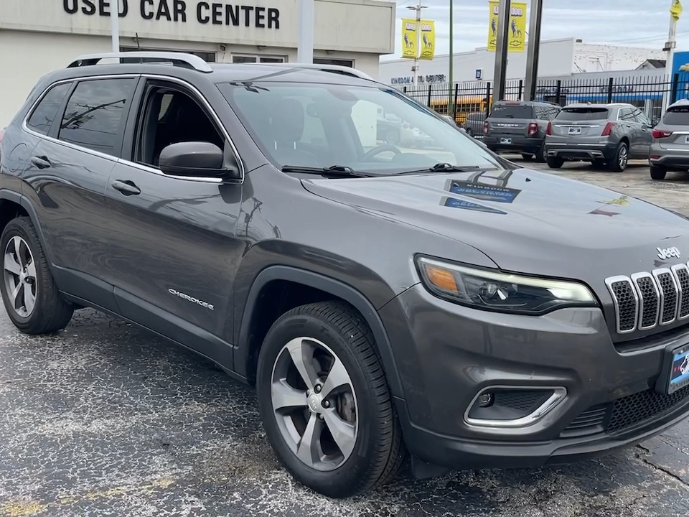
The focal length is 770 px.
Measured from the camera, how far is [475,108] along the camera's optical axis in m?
36.2

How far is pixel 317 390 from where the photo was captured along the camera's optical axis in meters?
3.03

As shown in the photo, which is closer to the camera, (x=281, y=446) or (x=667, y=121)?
(x=281, y=446)

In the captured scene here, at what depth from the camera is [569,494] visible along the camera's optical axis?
317 centimetres

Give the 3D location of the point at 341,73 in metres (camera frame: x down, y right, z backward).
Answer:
(-1.10, -0.01, -4.59)

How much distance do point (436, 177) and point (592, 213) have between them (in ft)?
2.59

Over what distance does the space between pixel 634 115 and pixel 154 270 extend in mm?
18073

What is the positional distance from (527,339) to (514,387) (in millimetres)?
171

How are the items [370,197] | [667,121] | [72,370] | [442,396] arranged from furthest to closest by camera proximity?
[667,121] → [72,370] → [370,197] → [442,396]

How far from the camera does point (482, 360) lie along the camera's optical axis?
2.56m

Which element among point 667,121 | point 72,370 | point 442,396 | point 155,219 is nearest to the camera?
point 442,396

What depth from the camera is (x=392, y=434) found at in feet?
9.18

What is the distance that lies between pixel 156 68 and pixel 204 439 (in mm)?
1958

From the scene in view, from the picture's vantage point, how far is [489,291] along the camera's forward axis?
258 centimetres

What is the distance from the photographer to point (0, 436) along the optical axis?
363cm

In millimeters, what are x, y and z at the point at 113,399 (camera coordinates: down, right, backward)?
(743, -1219, -4091)

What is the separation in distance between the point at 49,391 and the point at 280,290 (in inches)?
67.1

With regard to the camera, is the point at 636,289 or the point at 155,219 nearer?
the point at 636,289

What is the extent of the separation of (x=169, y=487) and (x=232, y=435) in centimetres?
53

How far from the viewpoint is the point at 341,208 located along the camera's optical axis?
9.81 feet

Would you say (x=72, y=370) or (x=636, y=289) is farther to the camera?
(x=72, y=370)

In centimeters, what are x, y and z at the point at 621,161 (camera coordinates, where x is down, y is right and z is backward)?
(-234, 666, -1859)

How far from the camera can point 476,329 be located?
2.55 meters
